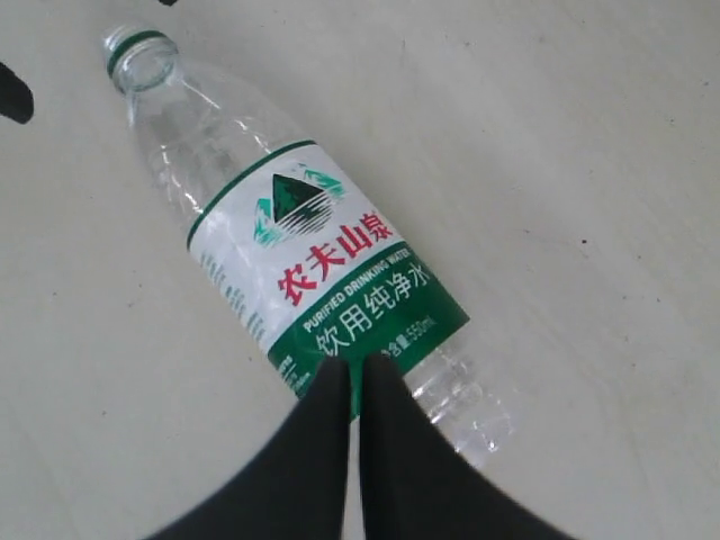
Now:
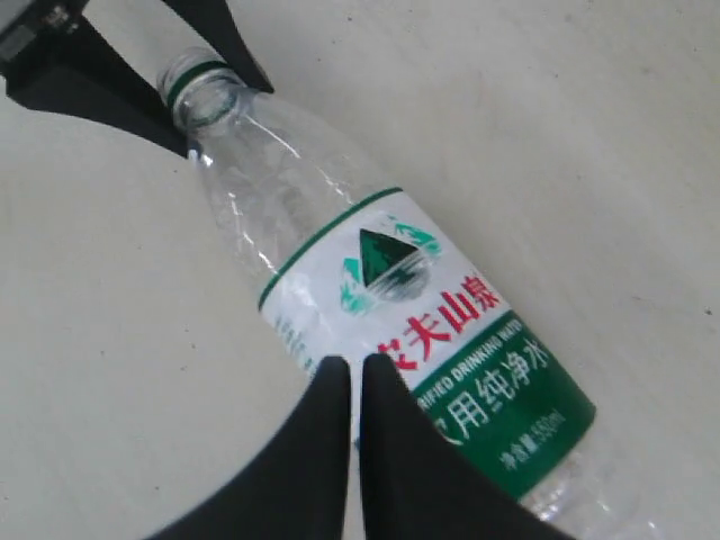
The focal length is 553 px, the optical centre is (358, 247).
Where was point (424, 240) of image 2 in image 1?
[330, 183]
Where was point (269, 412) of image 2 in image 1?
[204, 347]
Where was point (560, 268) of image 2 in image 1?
[455, 216]
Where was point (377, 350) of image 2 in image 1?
[284, 274]
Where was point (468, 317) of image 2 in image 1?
[362, 246]
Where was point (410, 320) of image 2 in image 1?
[312, 248]
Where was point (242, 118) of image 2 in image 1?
[177, 82]
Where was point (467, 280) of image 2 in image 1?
[365, 217]
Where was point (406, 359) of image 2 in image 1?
[307, 280]
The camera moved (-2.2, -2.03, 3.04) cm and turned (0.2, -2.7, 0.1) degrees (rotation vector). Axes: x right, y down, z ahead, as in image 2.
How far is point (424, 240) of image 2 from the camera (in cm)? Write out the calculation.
Same point in image 1: (330, 183)
Lens distortion: small
With the camera's turn undone = (330, 183) rotated by (-0.2, 2.7, -0.1) degrees = (356, 185)
Shift in x = 356 - 424 = -68 px
Pixels from centre = 356 - 358 = -2 px
Depth = (focal length * move right - pixels from centre * move ahead) / shift = (553 * (-2.2) - (-2) * 3.04) / (-68) = (-1216.6 - (-6.08)) / (-68) = -1210.52 / (-68) = 17.8 cm
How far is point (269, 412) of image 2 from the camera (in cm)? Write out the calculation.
Same point in image 1: (204, 347)
Lens distortion: small
With the camera's turn undone = (204, 347) rotated by (-0.2, 2.7, -0.1) degrees = (232, 348)
Shift in y = 348 - 412 = -64 px
Pixels from centre = 348 - 247 = 101 px
Depth = (focal length * move down - pixels from centre * move ahead) / shift = (553 * (-2.03) - 101 * 3.04) / (-64) = (-1122.59 - 307.04) / (-64) = -1429.63 / (-64) = 22.3 cm
